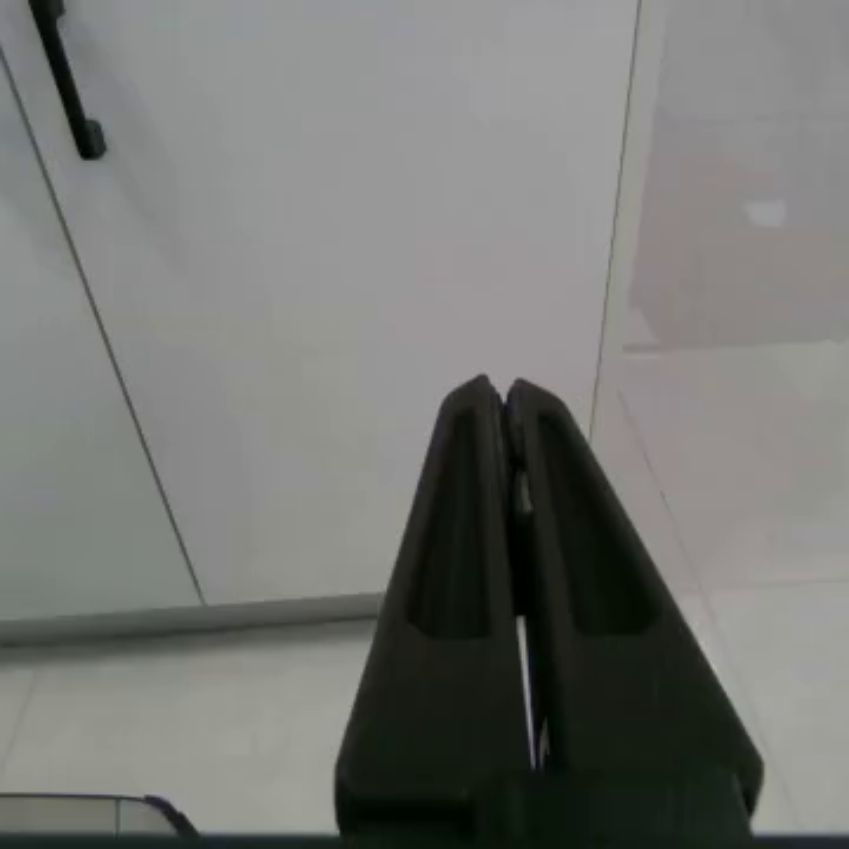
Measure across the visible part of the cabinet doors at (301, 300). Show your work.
Actual size ≈ 37.8 cm
Edges: (95, 300), (600, 300)
Size in the image = 600 − 95 = 505 px
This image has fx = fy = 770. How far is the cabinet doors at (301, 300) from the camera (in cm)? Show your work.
Depth = focal length × actual size ÷ size in the image = 770 × 37.8 ÷ 505 = 57.6 cm
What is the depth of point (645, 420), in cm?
111.0
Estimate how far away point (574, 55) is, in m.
0.477
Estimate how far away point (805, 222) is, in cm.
117.9
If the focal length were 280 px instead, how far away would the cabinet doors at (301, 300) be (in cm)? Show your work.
Depth = focal length × actual size ÷ size in the image = 280 × 37.8 ÷ 505 = 21.0 cm
